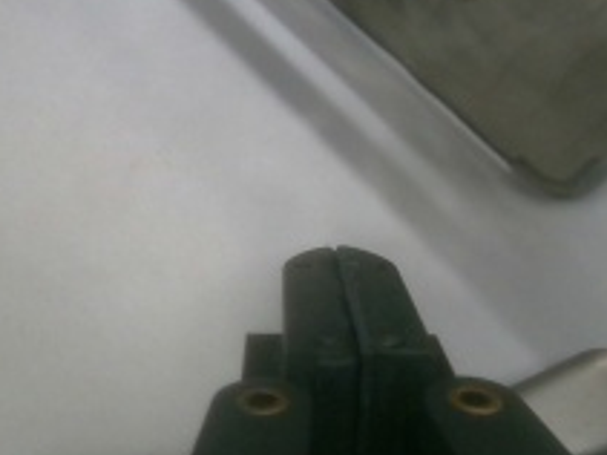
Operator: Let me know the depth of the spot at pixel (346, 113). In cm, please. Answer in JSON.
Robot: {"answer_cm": 13.6}
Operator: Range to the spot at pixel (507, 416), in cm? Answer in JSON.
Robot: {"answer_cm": 6.7}
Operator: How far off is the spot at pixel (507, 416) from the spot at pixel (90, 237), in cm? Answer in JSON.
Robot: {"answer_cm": 9.1}
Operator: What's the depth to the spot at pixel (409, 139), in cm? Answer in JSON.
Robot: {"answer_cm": 13.4}
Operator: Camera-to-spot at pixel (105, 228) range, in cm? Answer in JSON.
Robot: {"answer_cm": 12.8}
